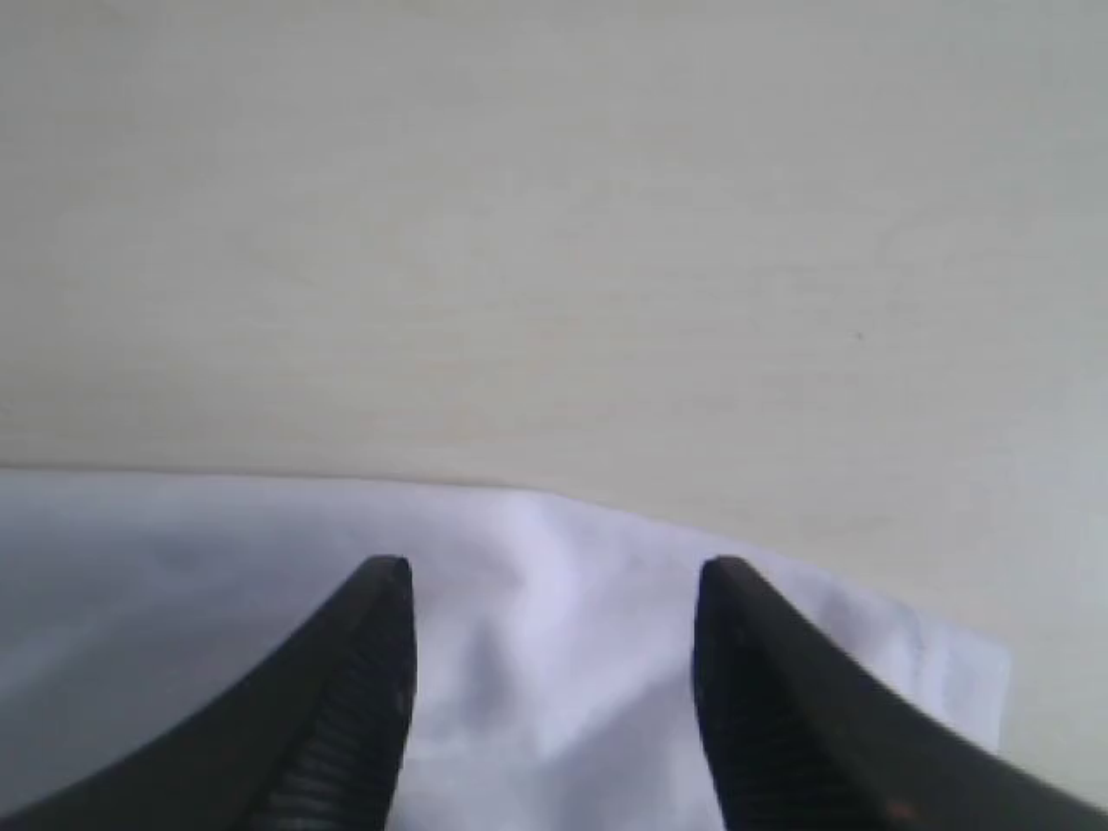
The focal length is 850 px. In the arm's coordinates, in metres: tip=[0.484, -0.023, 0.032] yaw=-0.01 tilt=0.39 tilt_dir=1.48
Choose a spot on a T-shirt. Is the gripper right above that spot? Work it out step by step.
T-shirt: at (554, 677)
Spot straight below the gripper: (533, 547)
Error right in the picture ~ 0.005 m
Error up in the picture ~ -0.027 m
Picture right, in the arm's axes = (cos(yaw), sin(yaw)) = (cos(-0.01), sin(-0.01)) = (1.000, -0.010)
Picture up, in the arm's axes = (-sin(yaw), cos(yaw)) = (0.010, 1.000)
Move = error right * picture right + error up * picture up = 0.005 * (1.000, -0.010) + (-0.027) * (0.010, 1.000) = (0.005, -0.027) m
Goal = tip + move = (0.484, -0.023) + (0.005, -0.027) = (0.489, -0.050) m
Length of the move = sqrt(0.005**2 + (-0.027)**2) = 0.027 m
Lined up (within 0.02 m)? 0.027 >= 0.02, so no
